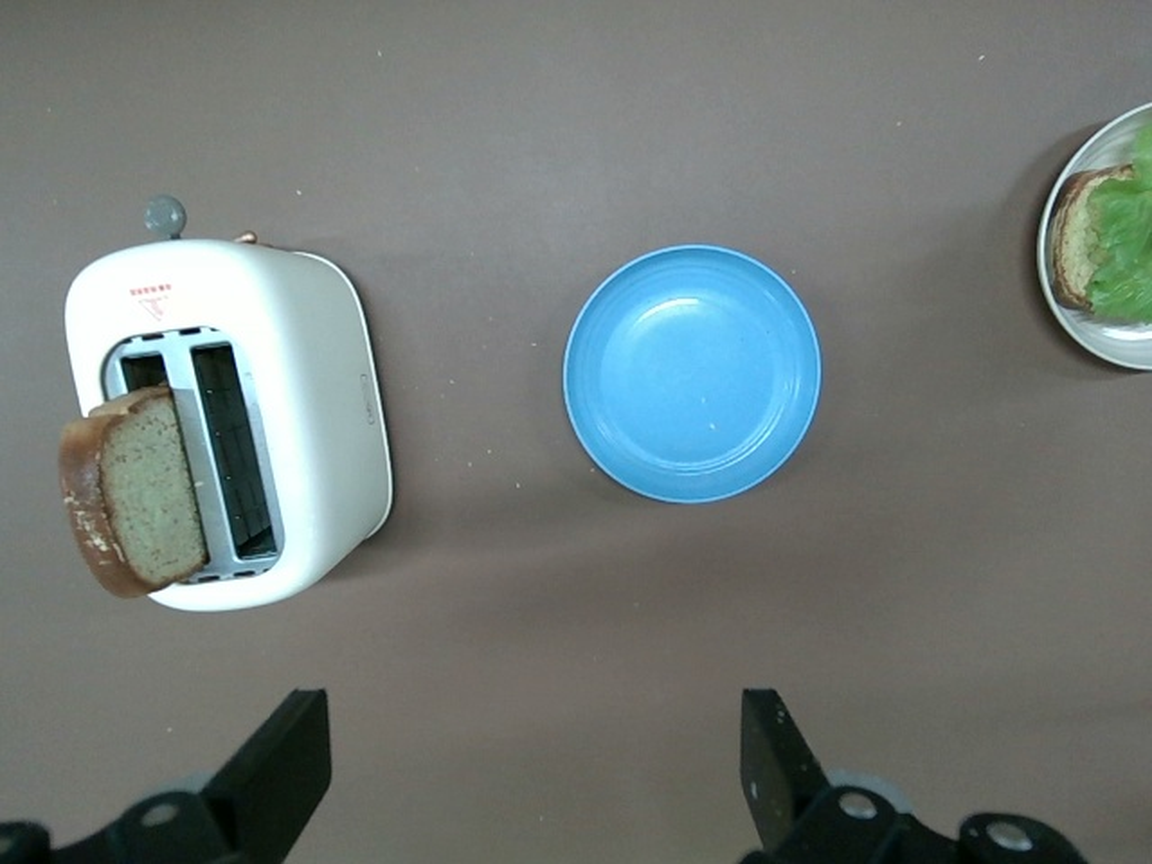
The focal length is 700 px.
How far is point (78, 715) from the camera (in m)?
0.610
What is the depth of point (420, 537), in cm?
58.3
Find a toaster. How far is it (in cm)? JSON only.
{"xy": [254, 332], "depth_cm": 39.6}
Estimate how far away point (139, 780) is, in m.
0.620
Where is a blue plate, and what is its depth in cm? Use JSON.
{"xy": [693, 350], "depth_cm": 55.1}
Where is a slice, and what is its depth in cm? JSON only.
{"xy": [126, 477], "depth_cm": 35.7}
